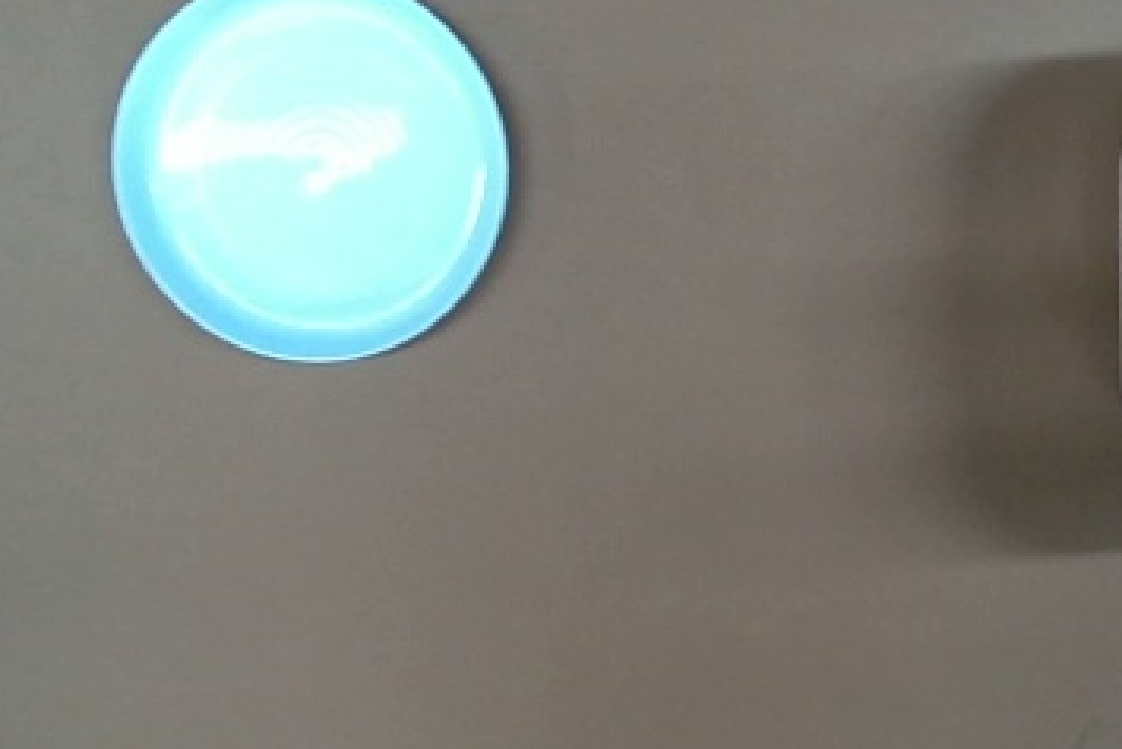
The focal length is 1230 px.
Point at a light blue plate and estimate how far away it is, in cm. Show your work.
Location: (304, 134)
Endpoints: (115, 165), (507, 165)
Size in the image = 507 - 115 = 392 px
Real size: about 18.5 cm
Depth = focal length * real size / size in the image = 1230 * 18.5 / 392 = 58.0 cm
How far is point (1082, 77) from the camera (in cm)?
61.5
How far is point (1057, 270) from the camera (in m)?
0.63
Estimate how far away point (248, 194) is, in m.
0.59
